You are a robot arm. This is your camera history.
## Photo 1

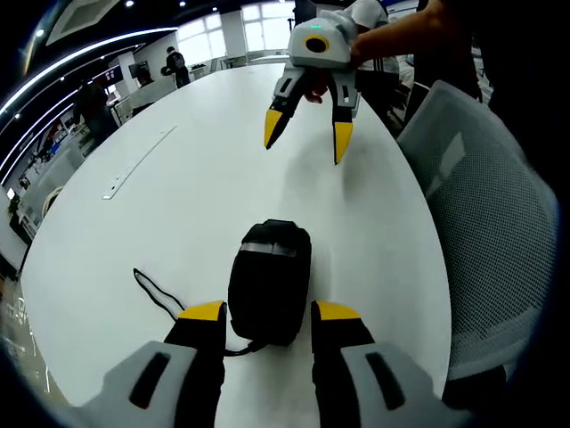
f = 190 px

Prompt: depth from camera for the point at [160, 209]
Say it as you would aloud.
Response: two hundred forty-three millimetres

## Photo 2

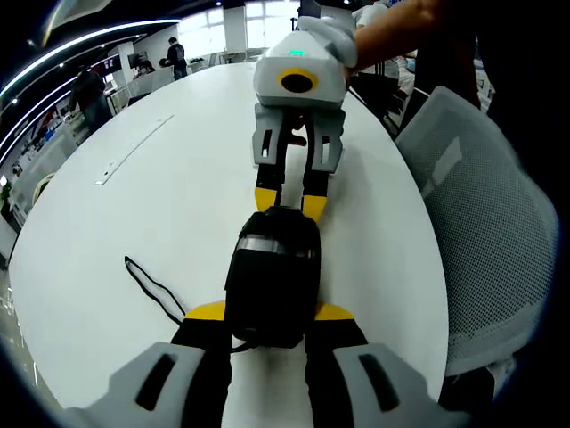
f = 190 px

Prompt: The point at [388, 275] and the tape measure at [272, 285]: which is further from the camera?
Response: the point at [388, 275]

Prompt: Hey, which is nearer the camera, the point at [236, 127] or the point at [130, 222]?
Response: the point at [130, 222]

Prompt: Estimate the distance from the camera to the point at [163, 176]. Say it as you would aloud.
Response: two hundred fifty-two millimetres

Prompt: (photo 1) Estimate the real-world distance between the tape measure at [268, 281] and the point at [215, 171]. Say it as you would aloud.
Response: two hundred thirty-nine millimetres

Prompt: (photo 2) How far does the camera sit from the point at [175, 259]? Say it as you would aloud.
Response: one hundred seventy-two millimetres

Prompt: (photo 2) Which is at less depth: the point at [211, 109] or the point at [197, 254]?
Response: the point at [197, 254]

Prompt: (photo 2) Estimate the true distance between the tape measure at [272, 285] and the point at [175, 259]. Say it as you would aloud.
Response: one hundred forty-two millimetres

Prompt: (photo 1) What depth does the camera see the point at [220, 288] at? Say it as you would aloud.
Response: one hundred seventy millimetres

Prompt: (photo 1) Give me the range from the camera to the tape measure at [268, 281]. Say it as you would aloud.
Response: ninety-four millimetres

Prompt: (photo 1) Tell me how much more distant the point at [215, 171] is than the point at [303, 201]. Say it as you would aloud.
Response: fifty-two millimetres

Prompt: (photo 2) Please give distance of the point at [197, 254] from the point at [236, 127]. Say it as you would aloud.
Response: two hundred seventy-eight millimetres

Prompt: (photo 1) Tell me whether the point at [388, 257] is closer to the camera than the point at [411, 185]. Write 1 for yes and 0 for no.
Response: 1

